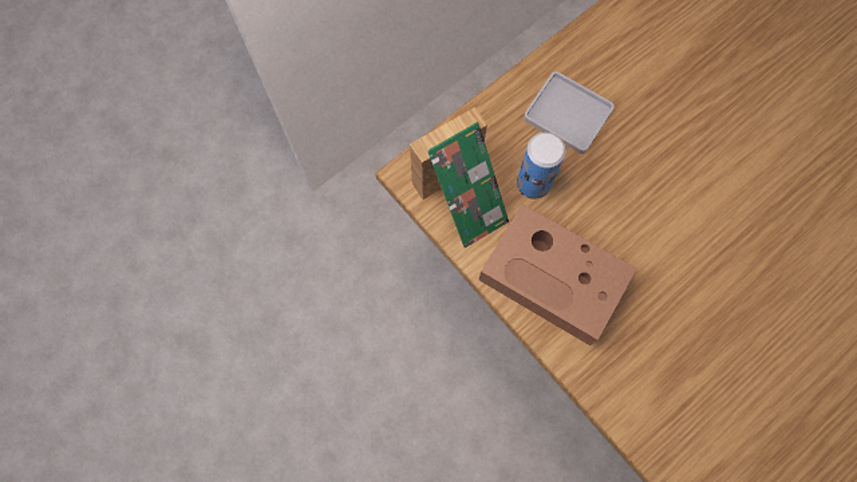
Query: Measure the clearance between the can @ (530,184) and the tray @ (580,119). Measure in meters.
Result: Approximately 0.057 m.
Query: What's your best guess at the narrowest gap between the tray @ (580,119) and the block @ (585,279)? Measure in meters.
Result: Approximately 0.140 m.
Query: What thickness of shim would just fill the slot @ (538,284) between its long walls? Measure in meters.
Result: Approximately 0.042 m.
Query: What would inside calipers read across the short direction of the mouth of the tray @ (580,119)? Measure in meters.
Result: Approximately 0.091 m.
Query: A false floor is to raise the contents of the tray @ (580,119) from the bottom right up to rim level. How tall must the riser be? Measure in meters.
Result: Approximately 0.010 m.
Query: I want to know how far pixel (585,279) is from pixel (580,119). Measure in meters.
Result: Approximately 0.269 m.
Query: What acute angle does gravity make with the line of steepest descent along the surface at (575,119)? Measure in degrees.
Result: Approximately 90 degrees.
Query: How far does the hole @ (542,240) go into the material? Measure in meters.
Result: Approximately 0.049 m.
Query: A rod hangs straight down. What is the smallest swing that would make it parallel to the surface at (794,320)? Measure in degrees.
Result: Approximately 90 degrees.
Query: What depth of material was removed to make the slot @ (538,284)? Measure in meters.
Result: Approximately 0.004 m.
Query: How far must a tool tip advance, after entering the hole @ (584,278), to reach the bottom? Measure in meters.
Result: Approximately 0.022 m.
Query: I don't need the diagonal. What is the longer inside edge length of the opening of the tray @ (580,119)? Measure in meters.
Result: Approximately 0.106 m.
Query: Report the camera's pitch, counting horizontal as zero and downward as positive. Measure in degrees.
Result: Approximately 73 degrees.
